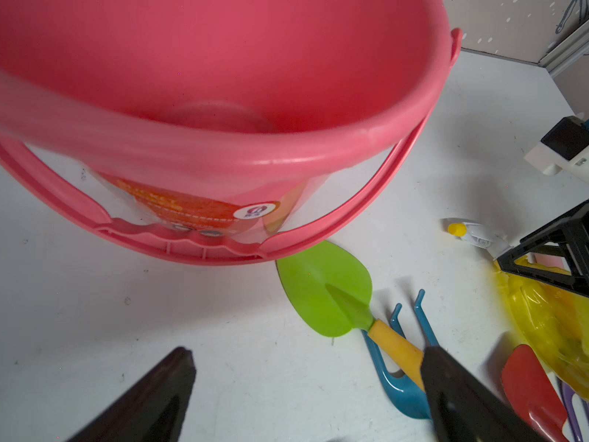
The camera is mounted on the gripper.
line length the surface at [228, 158] to the surface at [163, 386] ... 2.7 in.
line length the surface at [410, 371] to the surface at [129, 408] ... 7.9 in.
line length the surface at [476, 345] to the surface at [402, 300] ... 3.8 in.
the surface at [228, 158] camera depth ... 2.3 in.
the surface at [476, 345]/the surface at [214, 282] farther from lens ... The surface at [476, 345].
measured depth of the surface at [402, 300] ... 10.1 in.
